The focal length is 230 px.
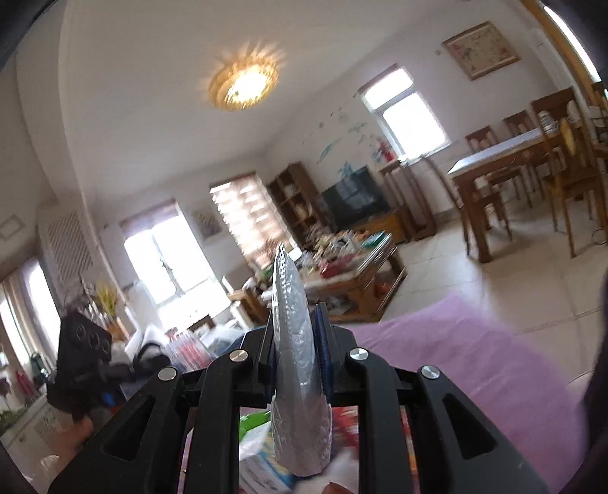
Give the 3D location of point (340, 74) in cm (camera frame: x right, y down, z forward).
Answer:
(68.7, -307.2, 305.8)

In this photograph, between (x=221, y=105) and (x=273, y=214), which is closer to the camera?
(x=221, y=105)

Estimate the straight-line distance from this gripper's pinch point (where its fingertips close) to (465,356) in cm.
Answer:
27.0

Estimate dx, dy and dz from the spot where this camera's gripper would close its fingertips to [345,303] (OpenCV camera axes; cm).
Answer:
(43.7, 42.5, 207.9)

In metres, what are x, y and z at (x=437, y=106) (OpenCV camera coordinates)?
(1.966, -2.118, 2.407)

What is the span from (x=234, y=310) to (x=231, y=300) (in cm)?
29.2

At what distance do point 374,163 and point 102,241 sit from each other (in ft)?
15.42

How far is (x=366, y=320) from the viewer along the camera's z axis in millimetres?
1934

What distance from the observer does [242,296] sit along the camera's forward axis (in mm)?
3511

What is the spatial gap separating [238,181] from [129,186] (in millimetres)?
2355

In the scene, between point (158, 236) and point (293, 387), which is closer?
point (293, 387)

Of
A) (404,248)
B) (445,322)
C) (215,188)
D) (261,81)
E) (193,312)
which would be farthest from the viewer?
(215,188)

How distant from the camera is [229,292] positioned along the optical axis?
406.2 cm

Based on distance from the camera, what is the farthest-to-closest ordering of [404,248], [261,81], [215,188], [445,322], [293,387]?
[215,188] → [404,248] → [261,81] → [445,322] → [293,387]

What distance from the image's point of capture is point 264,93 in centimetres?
238.4

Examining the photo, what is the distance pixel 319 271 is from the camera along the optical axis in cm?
238.6

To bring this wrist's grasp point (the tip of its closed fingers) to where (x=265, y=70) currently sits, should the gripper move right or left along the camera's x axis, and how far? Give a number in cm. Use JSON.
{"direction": "left", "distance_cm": 37.9}

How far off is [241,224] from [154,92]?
3165 mm

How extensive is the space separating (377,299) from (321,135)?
10.677 ft

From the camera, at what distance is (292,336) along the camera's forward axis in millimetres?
93

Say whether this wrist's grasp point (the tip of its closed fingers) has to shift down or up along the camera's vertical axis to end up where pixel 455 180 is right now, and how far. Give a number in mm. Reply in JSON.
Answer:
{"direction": "up", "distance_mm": 630}

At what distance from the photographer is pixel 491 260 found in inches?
59.21

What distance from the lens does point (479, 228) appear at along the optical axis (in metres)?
1.55

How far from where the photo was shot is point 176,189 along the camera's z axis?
3.86 m

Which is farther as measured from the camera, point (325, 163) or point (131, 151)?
point (325, 163)

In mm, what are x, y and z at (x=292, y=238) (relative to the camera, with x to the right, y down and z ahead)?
(-153, -394, 5200)

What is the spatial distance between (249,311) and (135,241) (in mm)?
2300
